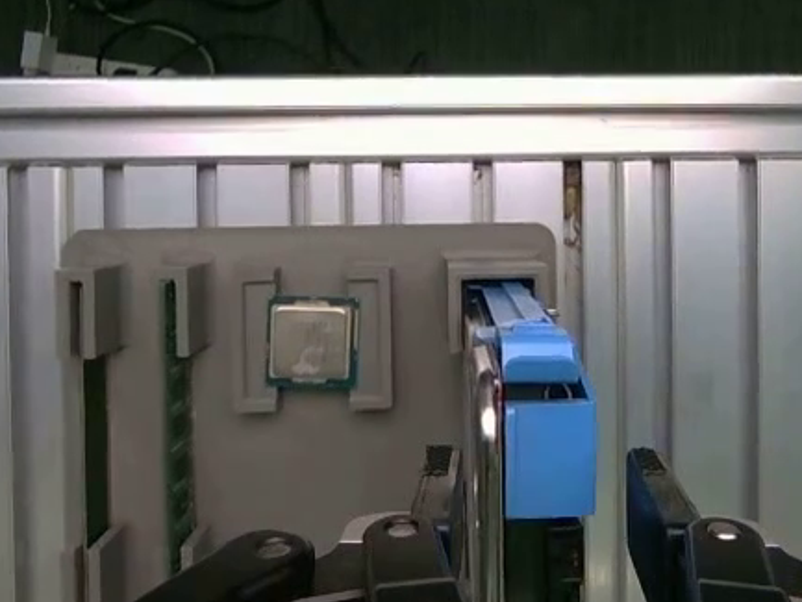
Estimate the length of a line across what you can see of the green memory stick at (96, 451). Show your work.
Real size ≈ 7.3 cm
Opposite edges: (94, 360), (98, 538)
Size in pixels = √((98 − 94)² + (538 − 360)²) = 178 px
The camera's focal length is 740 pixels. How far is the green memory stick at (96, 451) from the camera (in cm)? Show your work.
Distance = focal length × real size / size in pixels = 740 × 7.3 / 178 = 30.3 cm
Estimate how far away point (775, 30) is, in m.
1.196
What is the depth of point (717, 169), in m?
0.331
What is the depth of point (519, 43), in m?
1.169
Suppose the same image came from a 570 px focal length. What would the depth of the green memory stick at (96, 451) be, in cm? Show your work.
Distance = focal length × real size / size in pixels = 570 × 7.3 / 178 = 23.4 cm
